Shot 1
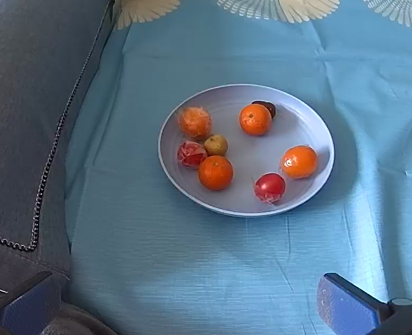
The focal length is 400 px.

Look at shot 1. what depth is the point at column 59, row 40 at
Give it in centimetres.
46.2
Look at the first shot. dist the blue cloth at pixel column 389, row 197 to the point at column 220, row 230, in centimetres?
19.4
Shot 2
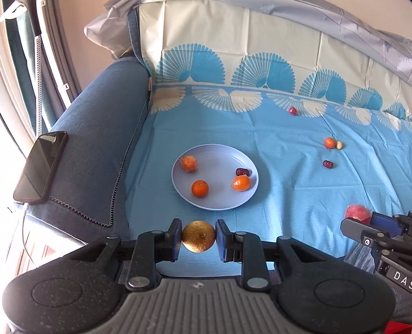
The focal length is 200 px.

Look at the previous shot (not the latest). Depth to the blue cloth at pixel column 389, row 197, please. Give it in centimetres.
40.8
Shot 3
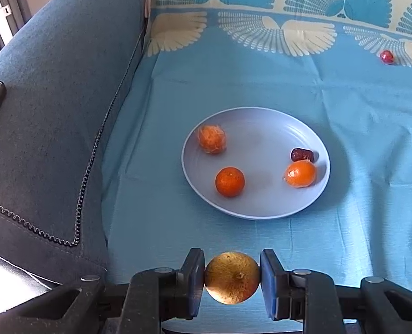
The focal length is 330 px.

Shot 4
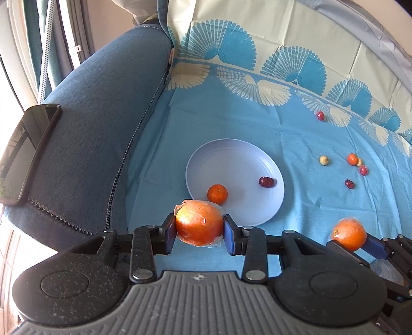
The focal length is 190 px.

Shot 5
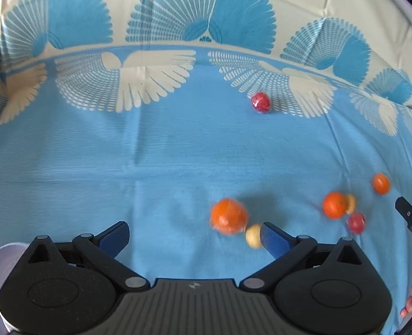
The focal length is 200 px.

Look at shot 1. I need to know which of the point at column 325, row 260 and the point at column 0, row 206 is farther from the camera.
point at column 325, row 260
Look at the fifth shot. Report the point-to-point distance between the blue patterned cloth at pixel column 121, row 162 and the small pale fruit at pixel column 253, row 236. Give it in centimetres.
17.6
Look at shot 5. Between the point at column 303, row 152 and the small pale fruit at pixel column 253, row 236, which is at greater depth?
point at column 303, row 152
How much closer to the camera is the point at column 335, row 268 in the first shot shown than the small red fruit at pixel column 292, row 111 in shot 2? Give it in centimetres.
30.0
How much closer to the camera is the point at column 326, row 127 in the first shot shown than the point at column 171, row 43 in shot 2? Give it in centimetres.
17.8
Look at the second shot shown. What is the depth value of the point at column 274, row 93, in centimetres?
76.4
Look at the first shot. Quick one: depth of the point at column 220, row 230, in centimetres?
39.7
